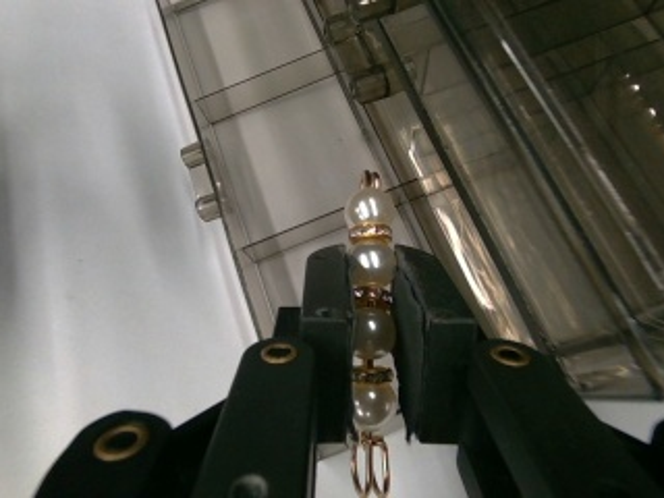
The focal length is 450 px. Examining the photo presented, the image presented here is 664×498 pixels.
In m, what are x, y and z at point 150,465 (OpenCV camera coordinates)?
(-0.021, 0.025, 0.052)

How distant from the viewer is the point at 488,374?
0.064m

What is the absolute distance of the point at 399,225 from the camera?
0.626ft

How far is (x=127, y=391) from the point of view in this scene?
179 millimetres

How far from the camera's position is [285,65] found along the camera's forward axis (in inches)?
8.67

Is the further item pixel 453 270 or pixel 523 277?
pixel 453 270

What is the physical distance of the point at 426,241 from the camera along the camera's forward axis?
186mm

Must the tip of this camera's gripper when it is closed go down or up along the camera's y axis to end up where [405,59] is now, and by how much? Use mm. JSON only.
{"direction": "up", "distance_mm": 62}

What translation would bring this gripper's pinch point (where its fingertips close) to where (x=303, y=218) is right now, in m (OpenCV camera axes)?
(-0.019, -0.019, 0.083)

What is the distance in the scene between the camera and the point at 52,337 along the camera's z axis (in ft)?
0.618

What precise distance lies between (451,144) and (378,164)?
83 mm

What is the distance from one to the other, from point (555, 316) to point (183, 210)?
0.160 metres

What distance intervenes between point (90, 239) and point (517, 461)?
20.0 cm

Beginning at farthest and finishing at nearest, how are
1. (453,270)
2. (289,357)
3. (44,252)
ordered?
(44,252) → (453,270) → (289,357)

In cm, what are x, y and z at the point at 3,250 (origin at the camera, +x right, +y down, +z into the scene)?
(-15.2, 0.0, 20.3)

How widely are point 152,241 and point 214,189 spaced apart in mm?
50

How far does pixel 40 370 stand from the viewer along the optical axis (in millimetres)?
184

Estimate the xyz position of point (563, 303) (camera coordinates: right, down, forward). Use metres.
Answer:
(0.046, 0.011, 0.091)

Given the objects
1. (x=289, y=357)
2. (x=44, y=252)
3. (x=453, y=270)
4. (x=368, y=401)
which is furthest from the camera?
(x=44, y=252)

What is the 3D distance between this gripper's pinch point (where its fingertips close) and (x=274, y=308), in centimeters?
8.0

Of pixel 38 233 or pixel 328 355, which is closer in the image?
pixel 328 355

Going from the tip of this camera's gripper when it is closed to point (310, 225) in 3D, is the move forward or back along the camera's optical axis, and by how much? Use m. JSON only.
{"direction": "forward", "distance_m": 0.081}

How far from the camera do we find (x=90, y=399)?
17.9 centimetres

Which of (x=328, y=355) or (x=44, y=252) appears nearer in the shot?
(x=328, y=355)

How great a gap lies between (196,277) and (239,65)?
109 mm

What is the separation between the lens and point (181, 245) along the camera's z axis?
0.646 feet

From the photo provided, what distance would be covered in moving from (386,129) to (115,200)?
0.129 metres
